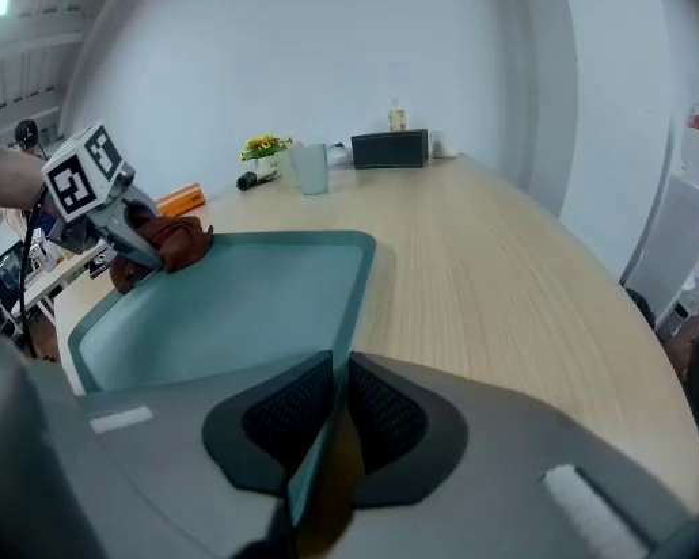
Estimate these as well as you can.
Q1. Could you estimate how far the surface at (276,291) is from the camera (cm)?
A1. 16.6 centimetres

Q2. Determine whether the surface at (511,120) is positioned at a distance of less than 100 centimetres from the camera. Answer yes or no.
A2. yes

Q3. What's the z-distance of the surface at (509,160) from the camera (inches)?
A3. 24.4 inches

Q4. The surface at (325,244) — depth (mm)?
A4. 223 millimetres

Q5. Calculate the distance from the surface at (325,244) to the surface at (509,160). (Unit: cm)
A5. 89.6 centimetres

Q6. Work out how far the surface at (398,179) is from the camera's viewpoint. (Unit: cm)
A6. 40.8 centimetres

